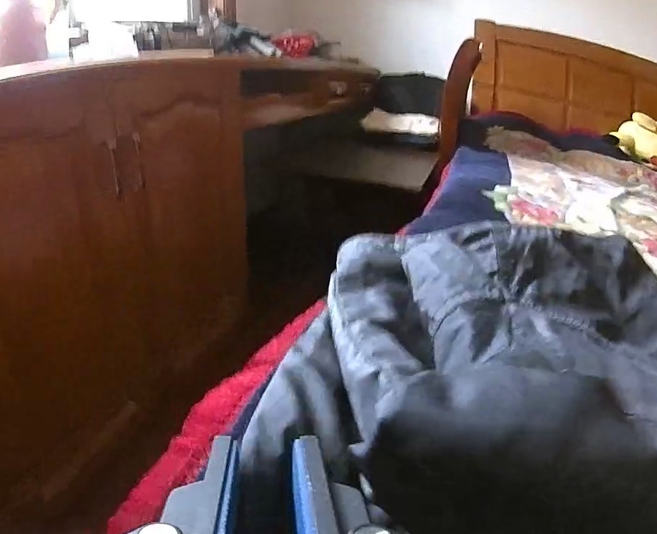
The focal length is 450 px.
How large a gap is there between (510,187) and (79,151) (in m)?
0.786

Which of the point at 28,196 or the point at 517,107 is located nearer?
the point at 28,196

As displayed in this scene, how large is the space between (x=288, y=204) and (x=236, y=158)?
367 mm

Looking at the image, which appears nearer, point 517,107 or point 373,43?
point 517,107

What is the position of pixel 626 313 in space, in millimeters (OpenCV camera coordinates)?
(207, 22, 263)

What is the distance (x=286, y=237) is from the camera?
53.74 inches

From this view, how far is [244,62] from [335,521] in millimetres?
999

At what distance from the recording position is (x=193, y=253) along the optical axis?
885 mm

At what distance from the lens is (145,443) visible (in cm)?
76.9

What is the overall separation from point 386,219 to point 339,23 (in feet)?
4.020

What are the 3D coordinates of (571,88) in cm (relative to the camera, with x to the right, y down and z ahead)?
(102.0, -77.3, 159.3)

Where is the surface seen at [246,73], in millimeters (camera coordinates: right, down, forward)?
(-196, -512, 1100)

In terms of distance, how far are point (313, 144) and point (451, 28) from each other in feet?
3.086

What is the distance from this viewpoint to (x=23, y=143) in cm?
47.3

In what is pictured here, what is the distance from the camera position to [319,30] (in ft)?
6.415

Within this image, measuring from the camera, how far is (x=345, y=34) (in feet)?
6.334

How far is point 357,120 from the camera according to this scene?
1.636 meters

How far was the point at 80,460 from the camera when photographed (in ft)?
2.070

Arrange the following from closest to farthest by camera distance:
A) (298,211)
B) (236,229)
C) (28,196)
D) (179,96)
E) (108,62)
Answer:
(28,196) < (108,62) < (179,96) < (236,229) < (298,211)

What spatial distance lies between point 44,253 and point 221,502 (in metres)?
0.593

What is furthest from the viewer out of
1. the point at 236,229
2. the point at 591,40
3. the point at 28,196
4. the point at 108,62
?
the point at 591,40

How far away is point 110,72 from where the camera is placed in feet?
1.911

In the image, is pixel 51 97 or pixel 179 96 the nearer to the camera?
pixel 51 97
